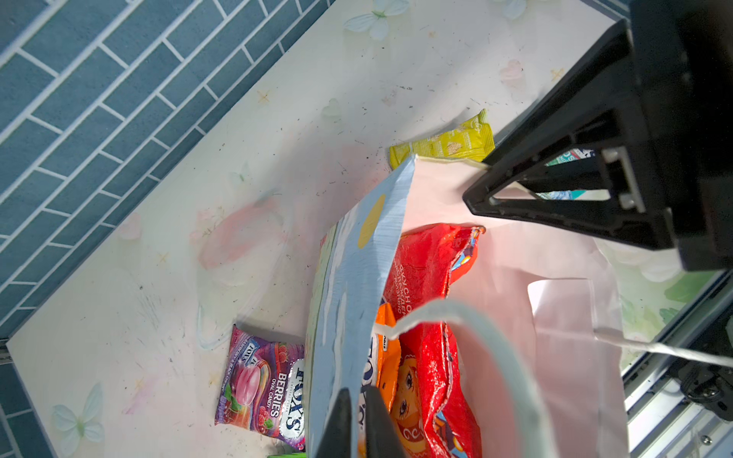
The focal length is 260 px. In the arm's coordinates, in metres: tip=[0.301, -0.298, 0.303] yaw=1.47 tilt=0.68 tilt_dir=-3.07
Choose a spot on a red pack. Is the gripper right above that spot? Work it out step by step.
Red pack: pixel (431, 412)
Where the gripper would land: (380, 328)
Offset right in the picture: about 0.044 m
Offset up in the picture: about -0.043 m
Picture right, in the arm's axes = (cos(yaw), sin(yaw)) = (cos(1.47), sin(1.47)) = (0.101, 0.995)
Picture up, in the arm's axes = (-sin(yaw), cos(yaw)) = (-0.995, 0.101)
Move = offset right * picture right + offset up * picture up = 0.044 * (0.101, 0.995) + (-0.043) * (-0.995, 0.101) = (0.047, 0.039) m
Goal = tip + move = (0.301, -0.298) + (0.047, 0.039) = (0.348, -0.259) m
Distance to move = sqrt(0.047^2 + 0.039^2) = 0.061 m
Lined up (within 0.02 m)? 0.061 >= 0.02, so no
